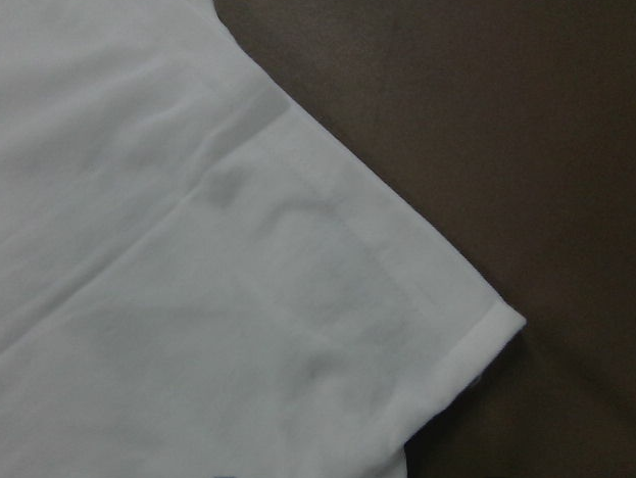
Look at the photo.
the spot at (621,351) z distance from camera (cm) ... 15.6
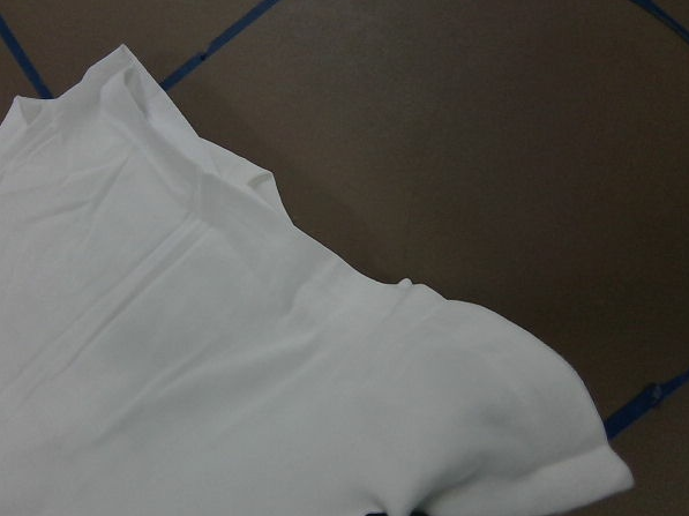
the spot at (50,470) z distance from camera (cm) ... 35.9
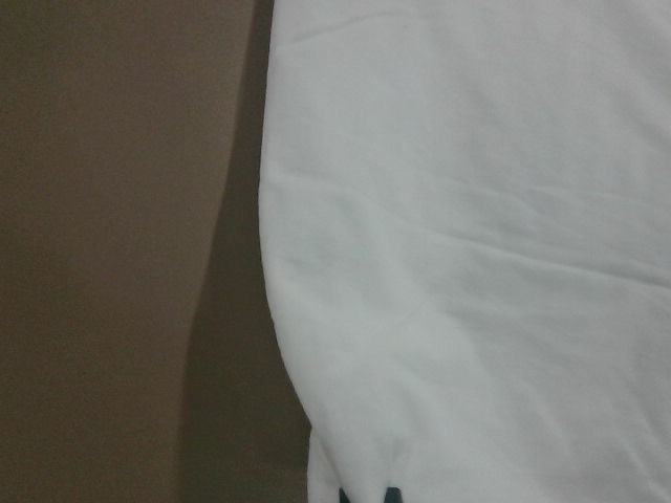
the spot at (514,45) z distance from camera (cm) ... 24.1
